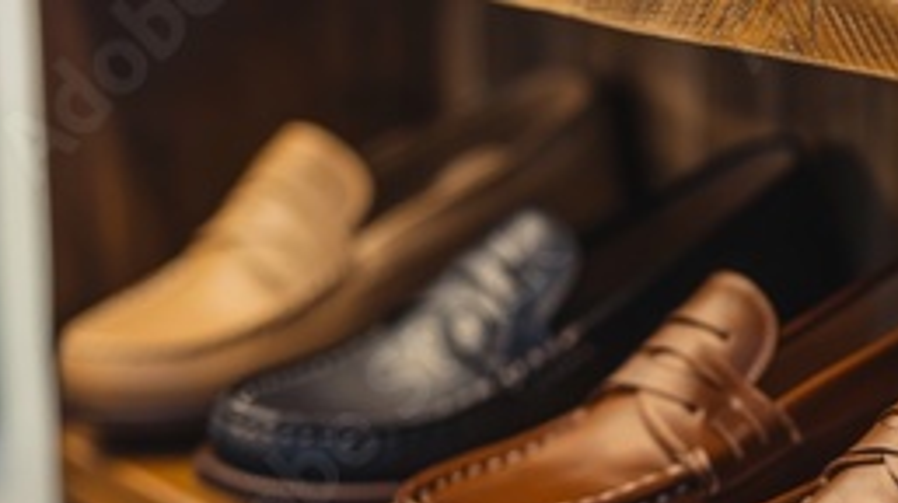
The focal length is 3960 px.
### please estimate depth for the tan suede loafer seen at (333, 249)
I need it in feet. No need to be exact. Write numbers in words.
Five feet

